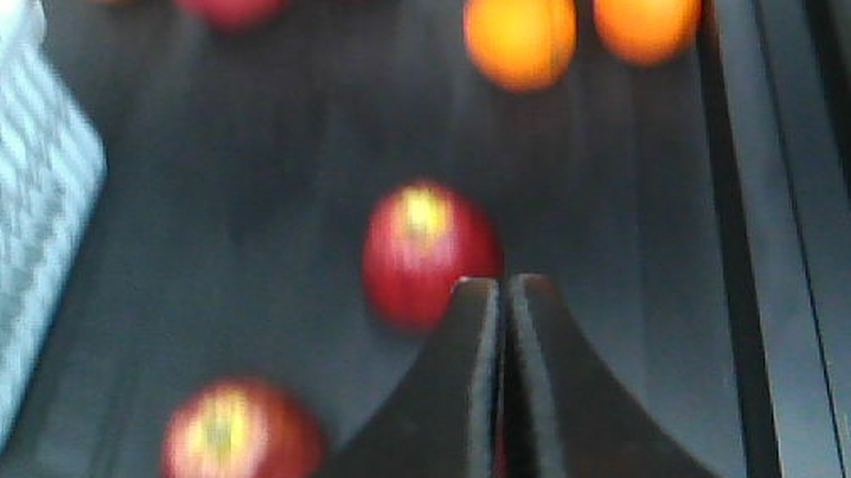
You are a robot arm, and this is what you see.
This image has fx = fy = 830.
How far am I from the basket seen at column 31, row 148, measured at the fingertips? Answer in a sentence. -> Measured from the fingertips, the basket seen at column 31, row 148 is 16.7 in away.
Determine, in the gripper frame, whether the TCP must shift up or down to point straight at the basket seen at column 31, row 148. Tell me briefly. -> You'd move down.
